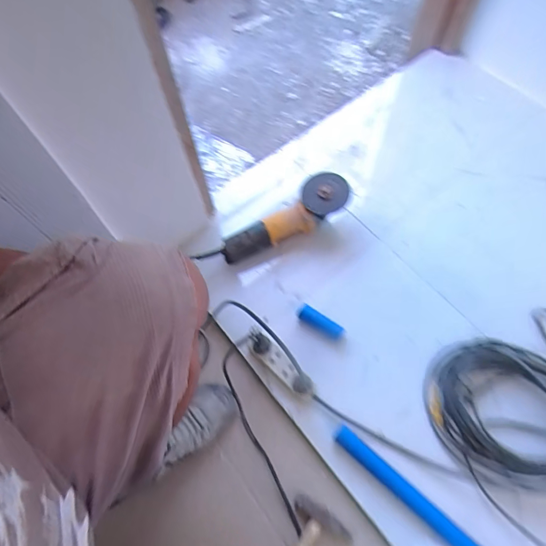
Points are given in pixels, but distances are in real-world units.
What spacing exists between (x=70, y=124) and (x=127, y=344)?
47.7 cm

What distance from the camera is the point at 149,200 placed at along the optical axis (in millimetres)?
733

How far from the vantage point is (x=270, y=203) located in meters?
1.037

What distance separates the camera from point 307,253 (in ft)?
2.631

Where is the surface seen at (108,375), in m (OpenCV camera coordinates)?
(-0.129, 0.081, 0.296)

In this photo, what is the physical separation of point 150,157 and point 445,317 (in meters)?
0.607

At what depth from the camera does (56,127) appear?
61.0 cm

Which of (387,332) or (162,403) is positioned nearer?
(162,403)

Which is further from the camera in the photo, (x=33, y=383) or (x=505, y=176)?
(x=505, y=176)

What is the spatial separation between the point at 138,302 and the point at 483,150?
0.943 m

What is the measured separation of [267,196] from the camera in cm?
102.2

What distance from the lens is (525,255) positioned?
0.803 m

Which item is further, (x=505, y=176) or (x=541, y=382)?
(x=505, y=176)

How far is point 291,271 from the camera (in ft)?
2.642

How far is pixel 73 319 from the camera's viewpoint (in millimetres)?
291

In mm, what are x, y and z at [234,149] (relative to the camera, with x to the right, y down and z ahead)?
(-109, -352, 1073)

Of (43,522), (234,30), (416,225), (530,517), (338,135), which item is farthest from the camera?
(234,30)

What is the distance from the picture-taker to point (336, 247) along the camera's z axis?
79.2 centimetres

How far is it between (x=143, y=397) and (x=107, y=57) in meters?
0.445

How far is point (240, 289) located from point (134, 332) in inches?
20.31

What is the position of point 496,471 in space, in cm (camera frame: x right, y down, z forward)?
(35.4, 31.5, 59.9)

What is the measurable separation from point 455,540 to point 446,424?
16.6cm

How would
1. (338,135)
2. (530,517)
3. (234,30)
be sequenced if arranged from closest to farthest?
1. (530,517)
2. (338,135)
3. (234,30)
